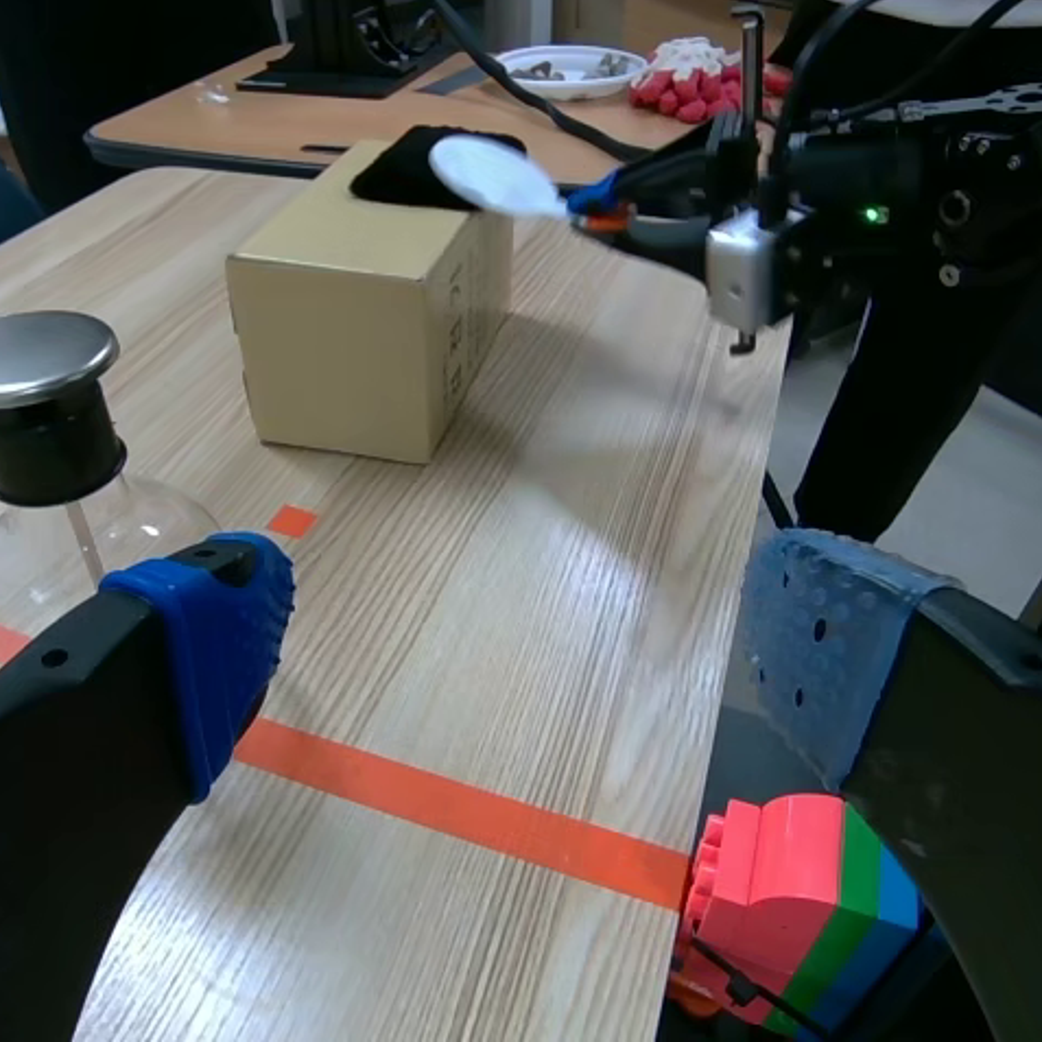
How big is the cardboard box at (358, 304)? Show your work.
True span ~ 13.4 cm
Opposite edges: (283, 441), (412, 208)
Apparent span = sqrt((412 - 283)**2 + (441 - 208)**2) = 266 px
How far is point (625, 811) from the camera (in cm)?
29.1
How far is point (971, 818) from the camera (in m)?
0.086
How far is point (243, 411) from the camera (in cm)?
48.1
